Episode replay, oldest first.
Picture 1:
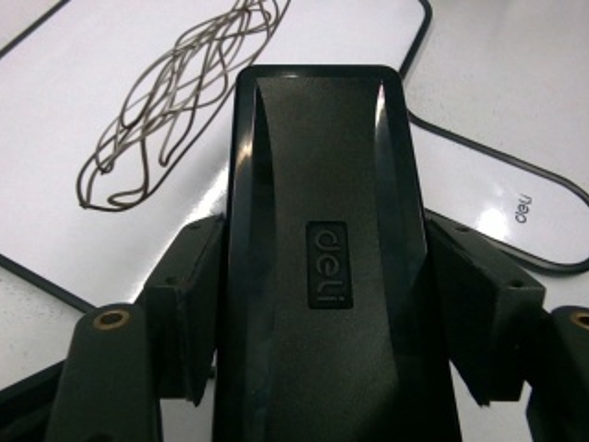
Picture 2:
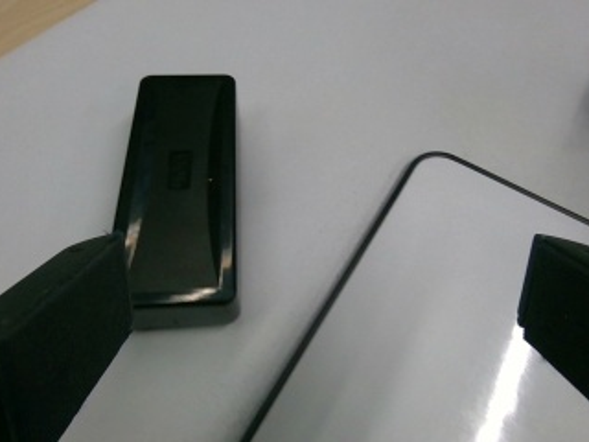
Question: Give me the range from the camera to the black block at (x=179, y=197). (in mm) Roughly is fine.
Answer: 171 mm

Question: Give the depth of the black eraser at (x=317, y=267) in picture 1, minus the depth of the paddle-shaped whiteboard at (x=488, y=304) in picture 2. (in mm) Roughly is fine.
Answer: -99 mm

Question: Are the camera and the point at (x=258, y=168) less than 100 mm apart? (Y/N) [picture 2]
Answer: N

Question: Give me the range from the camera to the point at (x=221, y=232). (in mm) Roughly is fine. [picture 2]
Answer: 165 mm

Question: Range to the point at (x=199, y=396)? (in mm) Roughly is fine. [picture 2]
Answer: 157 mm

